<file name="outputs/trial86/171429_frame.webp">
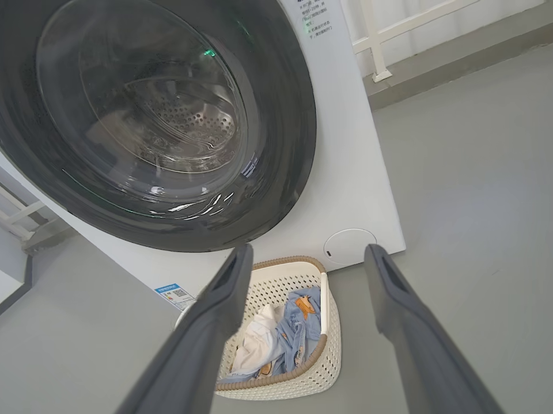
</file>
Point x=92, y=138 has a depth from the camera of 0.471 metres.
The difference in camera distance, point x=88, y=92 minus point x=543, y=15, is -0.506 metres.
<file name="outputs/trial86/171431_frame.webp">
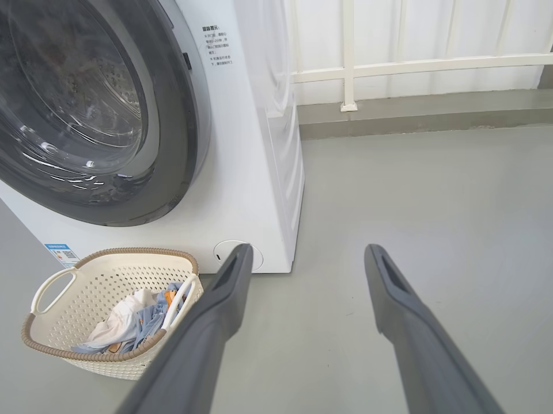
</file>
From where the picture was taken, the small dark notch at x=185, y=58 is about 0.337 metres away.
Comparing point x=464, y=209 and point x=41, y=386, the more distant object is point x=464, y=209.
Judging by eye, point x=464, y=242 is 0.626 metres from the camera.
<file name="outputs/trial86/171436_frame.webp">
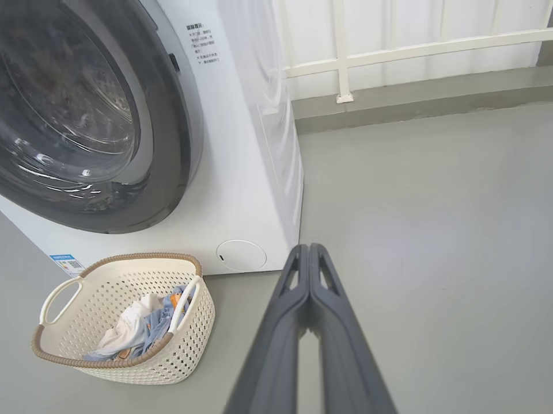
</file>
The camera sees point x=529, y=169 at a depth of 0.712 metres.
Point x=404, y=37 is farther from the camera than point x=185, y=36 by 0.697 metres.
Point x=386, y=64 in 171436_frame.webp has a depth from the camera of 1.179 metres.
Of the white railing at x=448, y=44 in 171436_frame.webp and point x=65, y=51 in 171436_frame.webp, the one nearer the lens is point x=65, y=51 in 171436_frame.webp.
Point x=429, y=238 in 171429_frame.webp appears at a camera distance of 0.577 metres.
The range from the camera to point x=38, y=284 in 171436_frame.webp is 0.822 metres.
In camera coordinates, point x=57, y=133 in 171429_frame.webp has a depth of 0.442 metres.
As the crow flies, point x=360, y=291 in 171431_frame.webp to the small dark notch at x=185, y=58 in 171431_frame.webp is 0.503 metres.
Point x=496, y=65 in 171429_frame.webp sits 0.956 metres from the camera.
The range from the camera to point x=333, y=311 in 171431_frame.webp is 0.555 metres.
